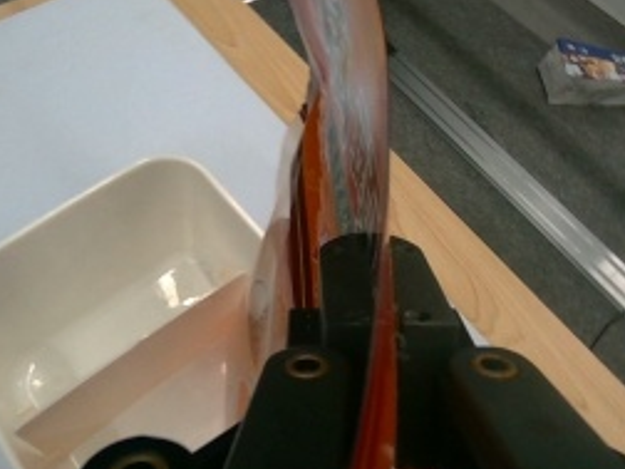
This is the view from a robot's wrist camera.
What depth would a depth sensor at the camera report for point (522,207)? Round it. Spell it out. four feet
What is the depth value of point (482,31)? Round it. Spell it out. five feet
